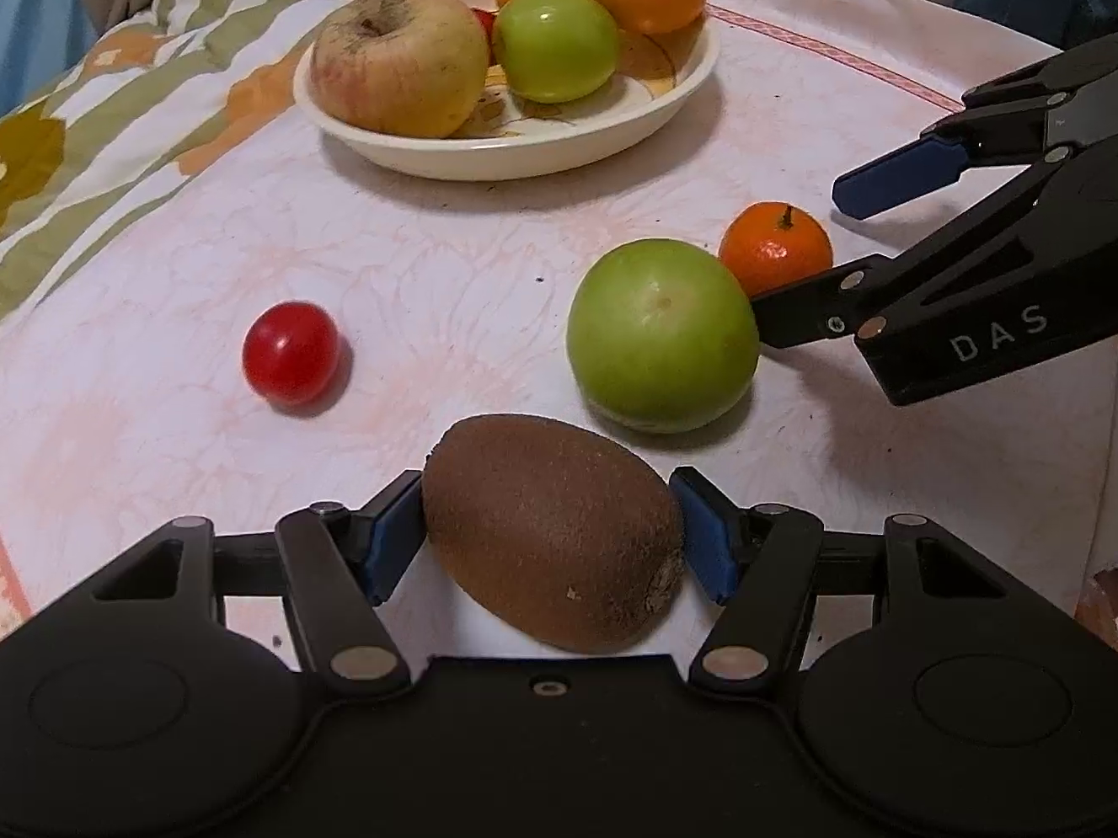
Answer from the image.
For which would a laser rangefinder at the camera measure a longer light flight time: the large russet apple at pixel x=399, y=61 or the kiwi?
The large russet apple
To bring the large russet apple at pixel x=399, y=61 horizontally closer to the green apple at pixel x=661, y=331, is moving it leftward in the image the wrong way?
Yes
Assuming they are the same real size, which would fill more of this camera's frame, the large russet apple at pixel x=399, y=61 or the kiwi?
The kiwi
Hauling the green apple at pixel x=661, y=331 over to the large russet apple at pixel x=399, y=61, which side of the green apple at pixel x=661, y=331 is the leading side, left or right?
Left
